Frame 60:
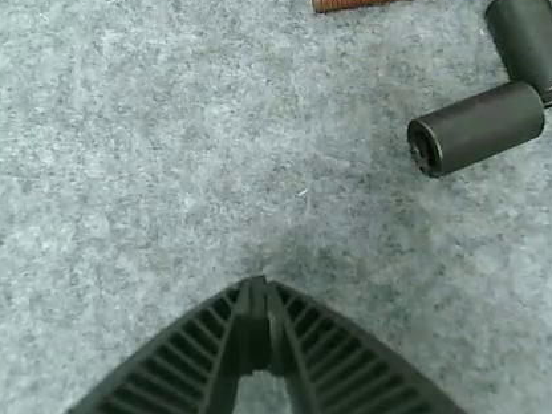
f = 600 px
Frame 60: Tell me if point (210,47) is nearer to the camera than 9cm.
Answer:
no
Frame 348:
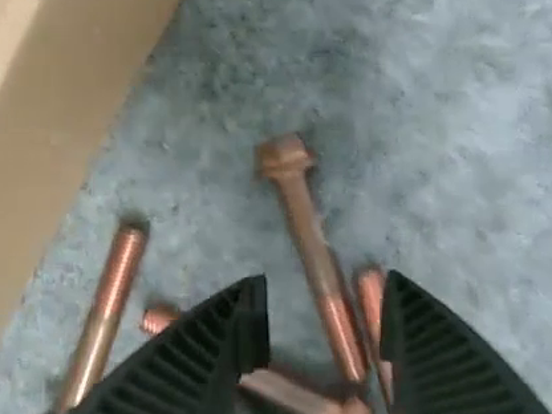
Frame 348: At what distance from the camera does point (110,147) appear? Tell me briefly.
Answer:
Roughly 18.9cm.
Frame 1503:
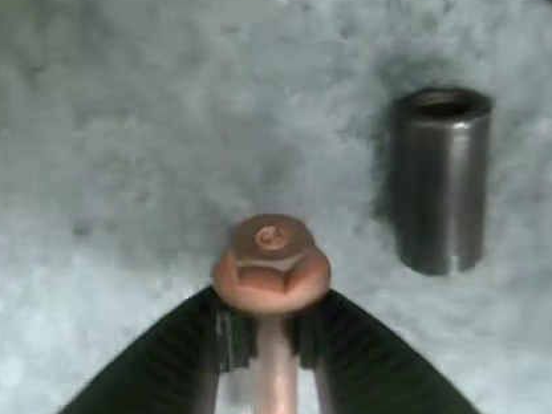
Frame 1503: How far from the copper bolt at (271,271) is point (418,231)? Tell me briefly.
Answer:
It comes to 3.0cm.
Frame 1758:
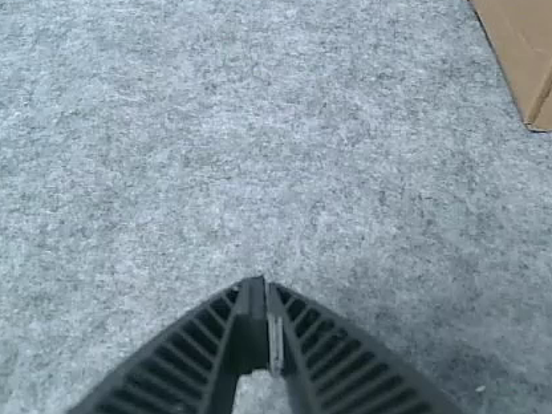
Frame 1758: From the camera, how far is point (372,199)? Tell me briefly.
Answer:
Close to 22.1cm.
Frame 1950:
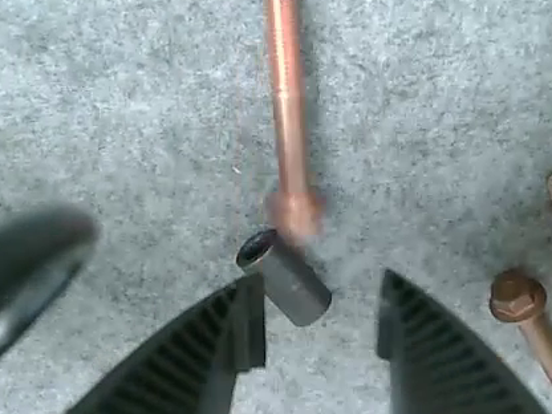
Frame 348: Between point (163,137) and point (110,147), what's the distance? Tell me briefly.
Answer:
Looks like 1.7cm.
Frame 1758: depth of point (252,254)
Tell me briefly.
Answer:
I'd estimate 21.0cm.
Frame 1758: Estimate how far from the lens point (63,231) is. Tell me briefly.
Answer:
Its depth is about 21.7cm.
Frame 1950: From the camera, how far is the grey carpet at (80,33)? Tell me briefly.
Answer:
18.3cm or so.
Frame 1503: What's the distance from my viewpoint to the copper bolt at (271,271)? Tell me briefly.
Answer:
Around 11.5cm.
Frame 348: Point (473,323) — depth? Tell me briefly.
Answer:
Its depth is about 18.1cm.
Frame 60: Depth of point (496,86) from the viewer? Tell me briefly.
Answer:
It's 18.3cm away.
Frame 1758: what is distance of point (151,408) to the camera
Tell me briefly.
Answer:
I'd say 9.5cm.
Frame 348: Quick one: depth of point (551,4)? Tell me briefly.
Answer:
Somewhere near 16.8cm.
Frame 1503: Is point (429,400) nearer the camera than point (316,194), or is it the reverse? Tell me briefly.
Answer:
Point (429,400) is the nearer one.
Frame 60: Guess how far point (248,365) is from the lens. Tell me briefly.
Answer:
Looks like 12.2cm.
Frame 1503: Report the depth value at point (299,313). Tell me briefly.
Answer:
Roughly 11.8cm from the viewpoint.
